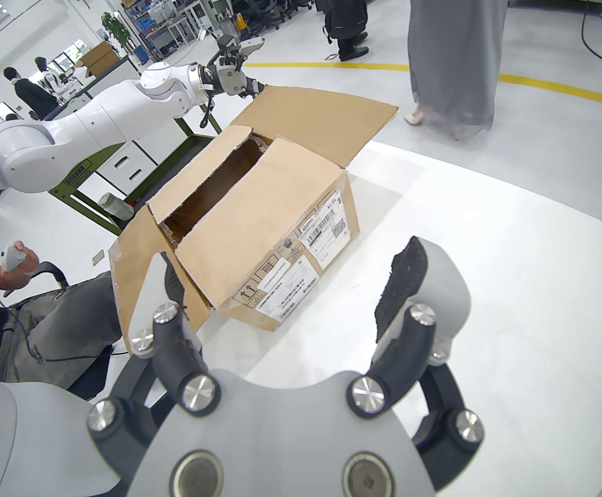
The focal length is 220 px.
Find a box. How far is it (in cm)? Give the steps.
Pixel: (264, 211)
Endpoints: (194, 283), (375, 101)
Apparent size = sqrt((375 - 194)^2 + (283 - 101)^2) = 257 px
Real size ≈ 34.6 cm
Distance from the camera = focal length * real size / apparent size = 220 * 34.6 / 257 = 29.6 cm
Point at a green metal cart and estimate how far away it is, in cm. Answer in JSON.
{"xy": [80, 174], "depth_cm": 71.1}
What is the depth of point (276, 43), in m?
3.138
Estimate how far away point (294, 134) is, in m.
0.349
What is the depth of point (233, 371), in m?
0.376
